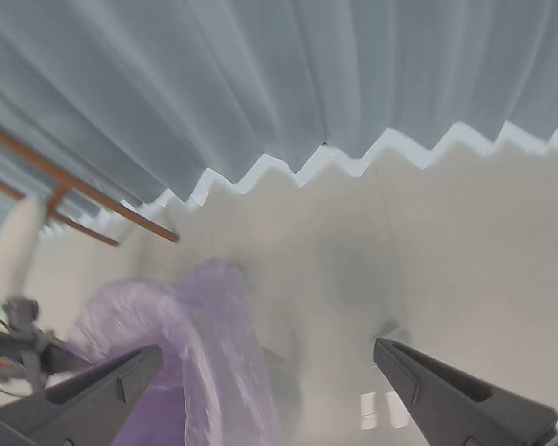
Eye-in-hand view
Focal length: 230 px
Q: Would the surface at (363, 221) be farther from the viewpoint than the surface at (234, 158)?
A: nope
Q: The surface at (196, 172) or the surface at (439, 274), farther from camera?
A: the surface at (196, 172)
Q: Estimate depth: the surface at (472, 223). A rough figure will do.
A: 45 cm
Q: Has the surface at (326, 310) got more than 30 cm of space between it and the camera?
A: yep
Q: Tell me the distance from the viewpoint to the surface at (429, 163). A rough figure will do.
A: 55 cm
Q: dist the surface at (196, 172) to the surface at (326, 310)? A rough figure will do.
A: 57 cm
